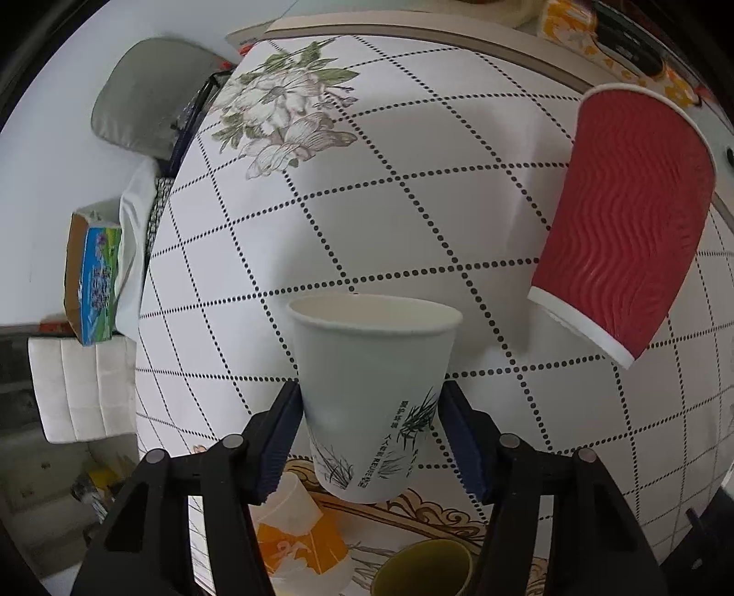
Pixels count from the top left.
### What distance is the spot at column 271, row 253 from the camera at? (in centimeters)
18.6 cm.

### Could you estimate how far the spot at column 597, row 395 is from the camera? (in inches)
4.9 in.

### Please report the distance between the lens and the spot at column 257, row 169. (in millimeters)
190 mm.

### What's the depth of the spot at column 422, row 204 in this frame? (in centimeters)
15.7 cm.

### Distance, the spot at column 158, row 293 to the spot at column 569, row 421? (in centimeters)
36.8 cm.

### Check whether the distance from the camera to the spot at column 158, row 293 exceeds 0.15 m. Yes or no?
Yes.

